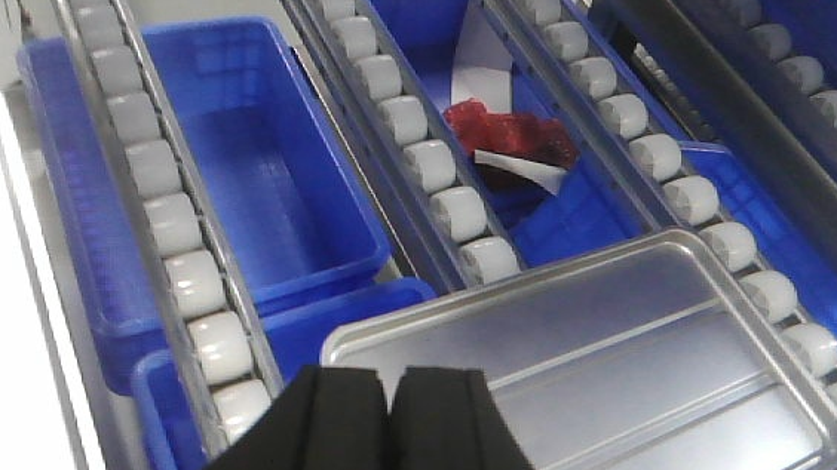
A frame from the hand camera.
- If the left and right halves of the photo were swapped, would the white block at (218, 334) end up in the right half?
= yes
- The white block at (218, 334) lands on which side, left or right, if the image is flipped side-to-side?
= right
